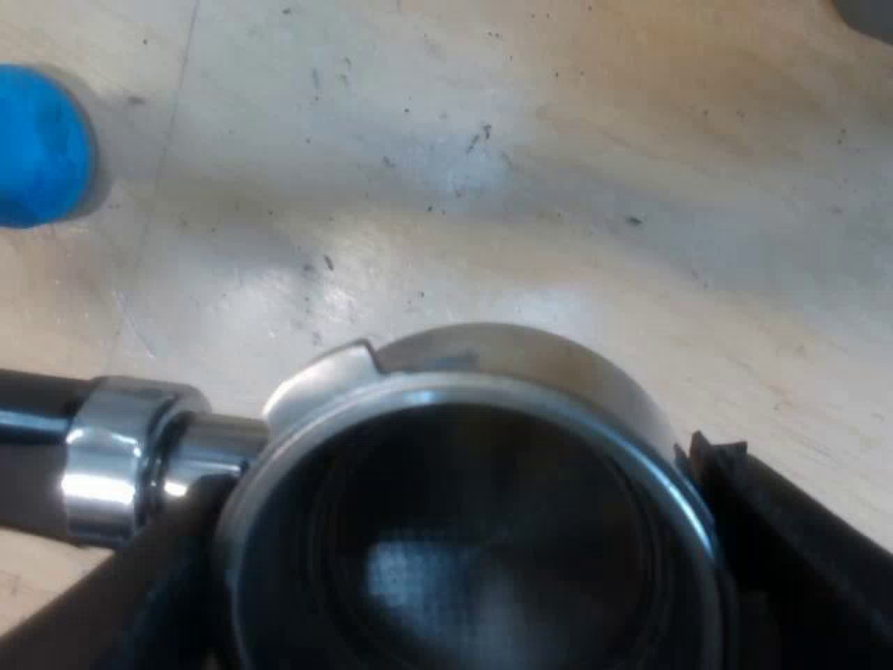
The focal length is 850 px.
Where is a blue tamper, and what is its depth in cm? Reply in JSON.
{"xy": [42, 147], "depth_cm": 25.6}
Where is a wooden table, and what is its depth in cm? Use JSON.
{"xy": [558, 183], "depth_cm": 26.0}
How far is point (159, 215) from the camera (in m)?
0.278
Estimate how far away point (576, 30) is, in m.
0.247
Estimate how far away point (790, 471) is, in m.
0.275
